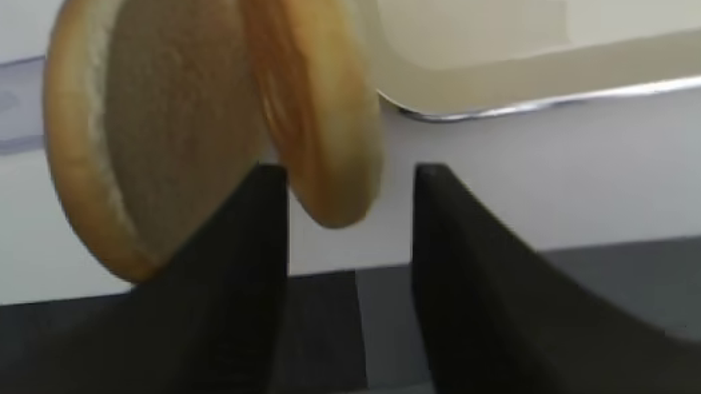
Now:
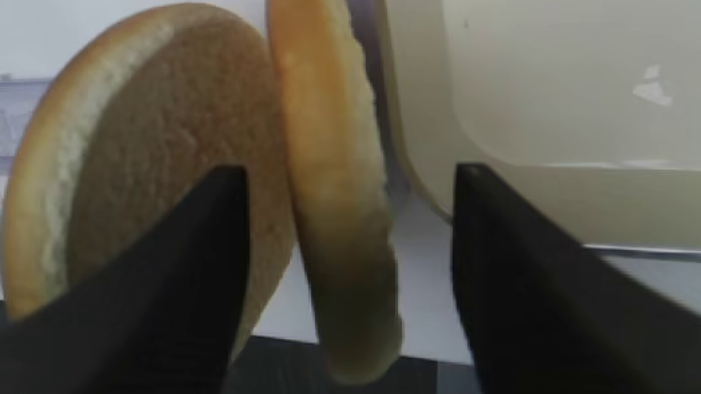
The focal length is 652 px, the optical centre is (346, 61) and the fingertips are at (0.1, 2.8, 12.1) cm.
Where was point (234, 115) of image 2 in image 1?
[205, 43]
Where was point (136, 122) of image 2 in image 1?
[139, 32]
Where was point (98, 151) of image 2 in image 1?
[118, 46]
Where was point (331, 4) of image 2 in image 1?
out of view
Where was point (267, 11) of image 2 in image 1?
out of view
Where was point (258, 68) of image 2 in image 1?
[218, 7]
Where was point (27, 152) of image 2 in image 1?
[61, 46]
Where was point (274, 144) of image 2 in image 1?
[237, 76]
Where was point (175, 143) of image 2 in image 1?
[167, 57]
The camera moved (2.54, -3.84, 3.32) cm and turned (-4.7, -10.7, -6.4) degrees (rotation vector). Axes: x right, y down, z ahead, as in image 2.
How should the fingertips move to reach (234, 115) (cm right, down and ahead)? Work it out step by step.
Same point in image 1: (205, 43)
Lens distortion: small
Without the rotation = (205, 43) rotated by (4.7, 10.7, 6.4) degrees = (334, -18)
Disparity in y = -18 − 115 = -133 px
Pixels from centre = -18 − 61 = -79 px
Depth = (focal length × move down − pixels from centre × move ahead) ÷ disparity = (652 × (-3.84) − (-79) × 3.32) ÷ (-133) = (-2503.68 − (-262.28)) ÷ (-133) = -2241.4 ÷ (-133) = 16.9 cm
Right of the camera = (x − centre x) × depth ÷ focal length = (234 − 346) × 16.9 ÷ 652 = -2.9 cm
Down from the camera = (y − centre y) × depth ÷ focal length = (115 − 61) × 16.9 ÷ 652 = 1.4 cm
Offset = (right, down, depth) − fingertips = (-2.9, 1.4, 16.9) − (0.1, 2.8, 12.1) = (-3.0, -1.4, 4.8) cm
Would the fingertips close on that exact spot? no
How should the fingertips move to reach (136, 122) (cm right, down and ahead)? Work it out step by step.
Same point in image 1: (139, 32)
Lens distortion: small
Without the rotation = (139, 32) rotated by (4.7, 10.7, 6.4) degrees = (273, -35)
Disparity in y = -35 − 122 = -157 px
Pixels from centre = -35 − 61 = -96 px
Depth = (focal length × move down − pixels from centre × move ahead) ÷ disparity = (652 × (-3.84) − (-96) × 3.32) ÷ (-157) = (-2503.68 − (-318.72)) ÷ (-157) = -2184.96 ÷ (-157) = 13.9 cm
Right of the camera = (x − centre x) × depth ÷ focal length = (136 − 346) × 13.9 ÷ 652 = -4.5 cm
Down from the camera = (y − centre y) × depth ÷ focal length = (122 − 61) × 13.9 ÷ 652 = 1.3 cm
Offset = (right, down, depth) − fingertips = (-4.5, 1.3, 13.9) − (0.1, 2.8, 12.1) = (-4.6, -1.5, 1.8) cm
Would the fingertips close on that exact spot? no
